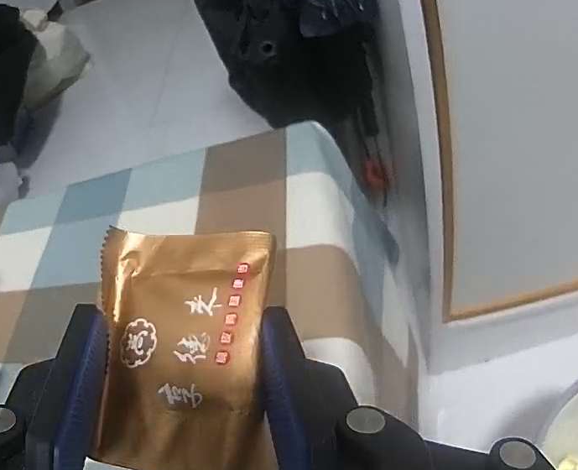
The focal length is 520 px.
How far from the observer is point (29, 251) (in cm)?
37.1

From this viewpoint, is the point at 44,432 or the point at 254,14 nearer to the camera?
the point at 44,432

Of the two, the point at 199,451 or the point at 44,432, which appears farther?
the point at 199,451

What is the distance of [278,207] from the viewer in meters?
0.33

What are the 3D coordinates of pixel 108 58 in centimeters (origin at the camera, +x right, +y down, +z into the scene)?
(-64.4, -64.3, 172.1)

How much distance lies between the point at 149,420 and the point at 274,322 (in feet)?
0.12

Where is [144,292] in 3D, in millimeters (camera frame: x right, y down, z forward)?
(-35, 14, 122)

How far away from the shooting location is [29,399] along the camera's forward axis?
0.267 ft

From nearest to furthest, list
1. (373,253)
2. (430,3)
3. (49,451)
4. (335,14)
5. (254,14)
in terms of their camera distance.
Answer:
(49,451) < (430,3) < (373,253) < (335,14) < (254,14)

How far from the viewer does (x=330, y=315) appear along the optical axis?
0.27 metres

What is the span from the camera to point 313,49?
0.50 metres

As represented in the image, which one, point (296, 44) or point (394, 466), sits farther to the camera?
point (296, 44)

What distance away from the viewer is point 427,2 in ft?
1.02

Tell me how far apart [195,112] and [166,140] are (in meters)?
0.12

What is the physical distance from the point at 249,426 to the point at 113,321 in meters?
0.04

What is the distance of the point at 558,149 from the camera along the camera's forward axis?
0.41m

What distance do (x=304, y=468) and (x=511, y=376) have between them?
0.67m

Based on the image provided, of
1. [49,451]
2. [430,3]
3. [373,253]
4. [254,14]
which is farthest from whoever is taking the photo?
[254,14]

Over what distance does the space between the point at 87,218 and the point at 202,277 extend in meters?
0.29

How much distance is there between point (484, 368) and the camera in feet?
2.19

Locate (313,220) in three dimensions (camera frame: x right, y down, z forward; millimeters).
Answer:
(15, -9, 317)

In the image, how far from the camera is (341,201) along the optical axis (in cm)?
33.5

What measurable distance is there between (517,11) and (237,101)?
1013 mm
